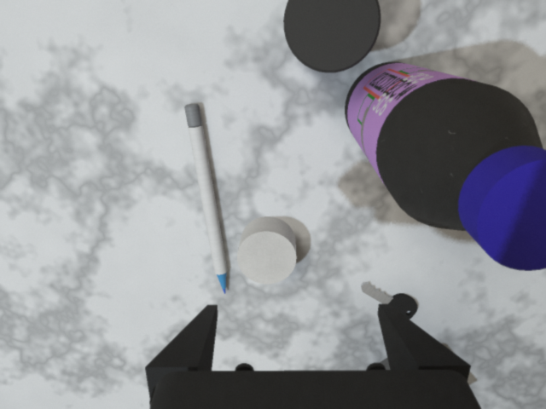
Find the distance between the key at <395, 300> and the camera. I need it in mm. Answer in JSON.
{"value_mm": 316}
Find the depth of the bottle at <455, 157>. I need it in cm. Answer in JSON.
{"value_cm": 12.9}
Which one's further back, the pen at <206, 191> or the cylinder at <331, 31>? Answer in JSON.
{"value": "pen"}
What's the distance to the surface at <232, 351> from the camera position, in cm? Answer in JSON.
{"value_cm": 34.1}
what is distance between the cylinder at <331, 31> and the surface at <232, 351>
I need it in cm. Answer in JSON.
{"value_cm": 24.9}
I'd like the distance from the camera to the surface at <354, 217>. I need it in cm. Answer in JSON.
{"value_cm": 29.7}
